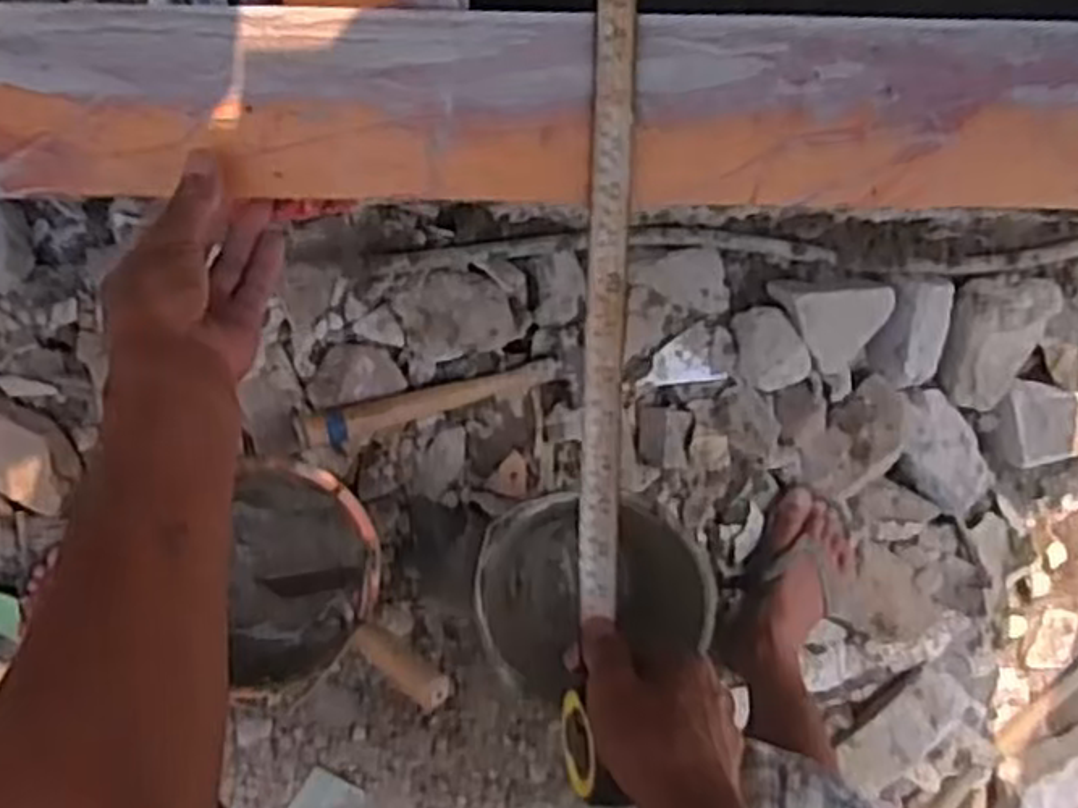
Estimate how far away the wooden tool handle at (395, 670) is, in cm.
106.9
